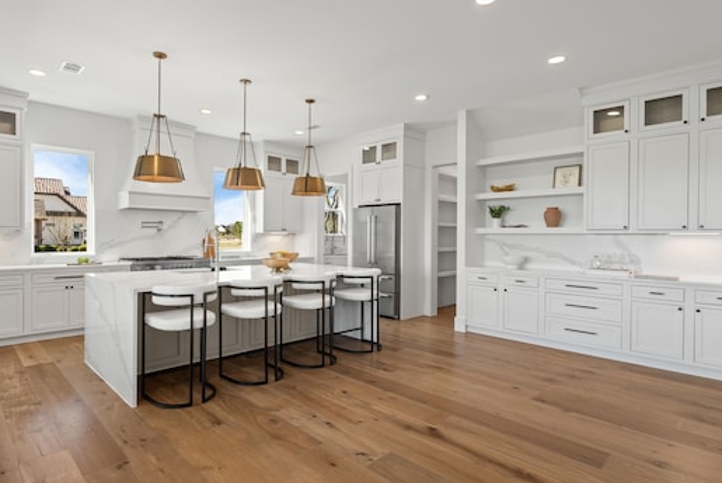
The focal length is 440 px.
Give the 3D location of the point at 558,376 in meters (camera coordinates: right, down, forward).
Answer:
(1.68, 1.16, 3.87)

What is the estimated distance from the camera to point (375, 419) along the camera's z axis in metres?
2.88

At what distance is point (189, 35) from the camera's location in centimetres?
330

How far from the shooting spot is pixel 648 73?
4270mm

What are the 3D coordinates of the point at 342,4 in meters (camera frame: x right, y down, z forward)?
(-0.13, -1.58, 2.93)

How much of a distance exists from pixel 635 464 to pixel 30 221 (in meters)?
6.12

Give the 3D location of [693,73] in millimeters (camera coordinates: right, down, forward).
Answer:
(2969, -1505, 4127)

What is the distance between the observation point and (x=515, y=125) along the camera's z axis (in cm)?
552

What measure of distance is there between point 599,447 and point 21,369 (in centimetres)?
443

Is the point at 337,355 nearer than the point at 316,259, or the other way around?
the point at 337,355

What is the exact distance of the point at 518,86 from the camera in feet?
15.1

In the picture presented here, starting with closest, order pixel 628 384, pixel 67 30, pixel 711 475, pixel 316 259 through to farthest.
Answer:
1. pixel 711 475
2. pixel 67 30
3. pixel 628 384
4. pixel 316 259

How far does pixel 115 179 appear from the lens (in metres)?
5.59

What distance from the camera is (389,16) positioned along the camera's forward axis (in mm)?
3099

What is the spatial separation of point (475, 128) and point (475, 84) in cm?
118

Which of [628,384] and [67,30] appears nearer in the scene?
[67,30]

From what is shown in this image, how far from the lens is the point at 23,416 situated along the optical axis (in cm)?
273

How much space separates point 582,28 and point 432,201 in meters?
3.33

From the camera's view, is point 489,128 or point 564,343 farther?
point 489,128

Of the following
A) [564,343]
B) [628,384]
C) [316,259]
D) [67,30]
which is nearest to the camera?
[67,30]

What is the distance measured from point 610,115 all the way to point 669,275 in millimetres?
1696

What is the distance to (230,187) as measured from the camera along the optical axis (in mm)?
3967

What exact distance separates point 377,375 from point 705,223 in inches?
127
